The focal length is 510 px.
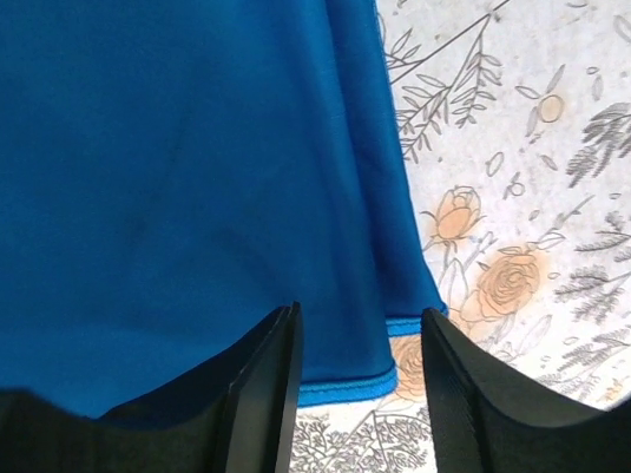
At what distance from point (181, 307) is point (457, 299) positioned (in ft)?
0.313

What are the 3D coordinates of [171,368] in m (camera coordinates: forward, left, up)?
(0.159, 0.044, -0.040)

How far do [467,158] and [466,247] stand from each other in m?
0.032

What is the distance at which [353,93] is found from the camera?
140mm

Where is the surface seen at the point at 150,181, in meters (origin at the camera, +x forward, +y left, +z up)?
(0.139, 0.043, 0.015)

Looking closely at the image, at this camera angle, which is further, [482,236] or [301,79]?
[482,236]

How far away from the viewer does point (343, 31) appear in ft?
0.435

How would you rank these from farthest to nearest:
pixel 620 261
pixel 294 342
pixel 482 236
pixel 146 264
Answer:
pixel 620 261 > pixel 482 236 > pixel 146 264 > pixel 294 342

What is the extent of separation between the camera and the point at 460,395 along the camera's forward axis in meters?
0.079

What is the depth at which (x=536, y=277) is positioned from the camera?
7.37 inches

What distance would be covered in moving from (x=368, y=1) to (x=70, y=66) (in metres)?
0.074

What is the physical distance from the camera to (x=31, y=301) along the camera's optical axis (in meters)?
0.143

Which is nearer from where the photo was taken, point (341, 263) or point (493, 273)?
point (341, 263)

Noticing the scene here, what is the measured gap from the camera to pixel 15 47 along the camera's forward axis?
0.121m

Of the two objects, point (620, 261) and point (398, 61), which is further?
point (620, 261)

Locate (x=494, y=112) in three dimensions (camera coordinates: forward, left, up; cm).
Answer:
(15.7, -5.7, 3.9)

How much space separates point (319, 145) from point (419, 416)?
0.120 meters

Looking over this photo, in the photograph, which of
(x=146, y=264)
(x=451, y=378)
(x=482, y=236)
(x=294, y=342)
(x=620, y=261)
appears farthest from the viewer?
(x=620, y=261)

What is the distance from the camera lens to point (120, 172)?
0.136 metres

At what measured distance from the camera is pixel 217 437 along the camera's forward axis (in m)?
0.065

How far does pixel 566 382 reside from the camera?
0.704ft

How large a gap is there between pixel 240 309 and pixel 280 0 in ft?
0.284

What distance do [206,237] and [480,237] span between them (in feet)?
0.303
